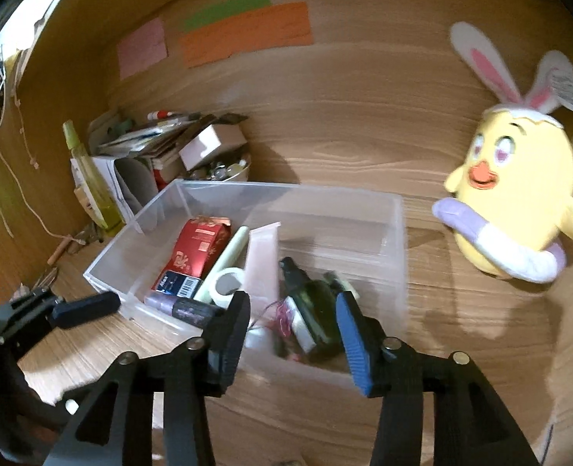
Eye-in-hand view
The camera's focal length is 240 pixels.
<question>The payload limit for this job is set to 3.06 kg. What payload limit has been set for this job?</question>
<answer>The payload limit is 3.06 kg.</answer>
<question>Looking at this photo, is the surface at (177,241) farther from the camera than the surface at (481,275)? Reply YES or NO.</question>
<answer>YES</answer>
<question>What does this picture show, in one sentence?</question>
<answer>It shows black gripper parts in front of a clear bin of mixed items on a wooden surface, with a yellow plush toy nearby.</answer>
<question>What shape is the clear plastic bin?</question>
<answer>It is a rectangular, open-topped box.</answer>
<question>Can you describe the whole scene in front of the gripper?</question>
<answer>A clear plastic bin holding a red packet, a dark green object and other assorted items sits on a wooden surface with wood-grain panels behind it. A yellow plush toy with bunny ears is on the right, and a pile of clutter and a bottle of yellowish liquid are on the left. Black gripper parts show along the bottom of the view.</answer>
